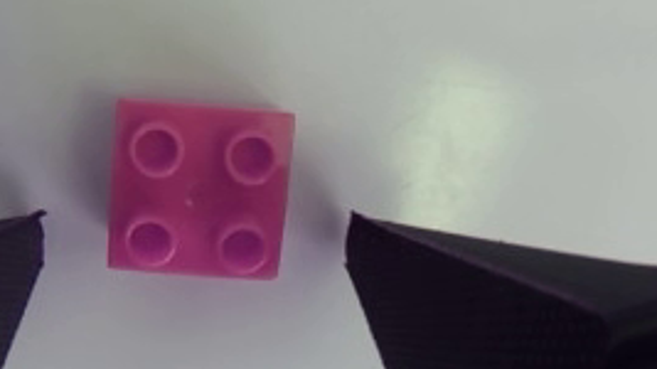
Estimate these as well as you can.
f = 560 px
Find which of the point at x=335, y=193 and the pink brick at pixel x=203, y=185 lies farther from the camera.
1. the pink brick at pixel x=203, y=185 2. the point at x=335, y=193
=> 2
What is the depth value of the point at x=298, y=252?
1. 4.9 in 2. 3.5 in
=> 1
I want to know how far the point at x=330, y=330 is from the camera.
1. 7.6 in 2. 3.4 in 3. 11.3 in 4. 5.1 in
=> 4
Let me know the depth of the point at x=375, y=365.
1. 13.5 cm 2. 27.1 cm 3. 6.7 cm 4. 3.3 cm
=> 1
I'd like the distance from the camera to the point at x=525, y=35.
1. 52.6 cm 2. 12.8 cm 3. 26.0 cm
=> 2
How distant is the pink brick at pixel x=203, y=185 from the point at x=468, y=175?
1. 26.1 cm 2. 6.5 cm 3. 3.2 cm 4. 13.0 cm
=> 2
